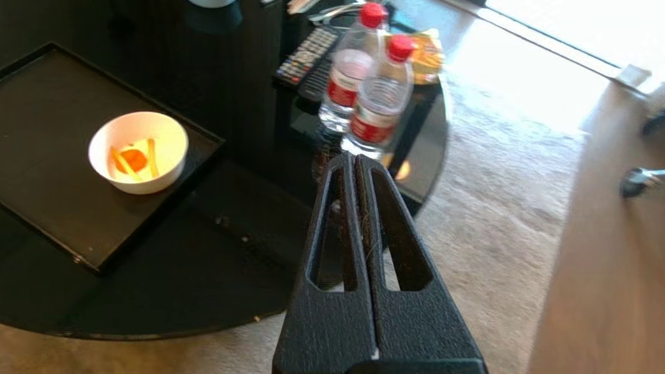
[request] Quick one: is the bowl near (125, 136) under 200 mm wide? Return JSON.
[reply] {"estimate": true}
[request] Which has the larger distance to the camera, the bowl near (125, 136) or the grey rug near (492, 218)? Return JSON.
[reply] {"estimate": "grey rug"}
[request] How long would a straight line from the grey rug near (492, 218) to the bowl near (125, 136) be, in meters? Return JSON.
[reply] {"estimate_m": 0.973}
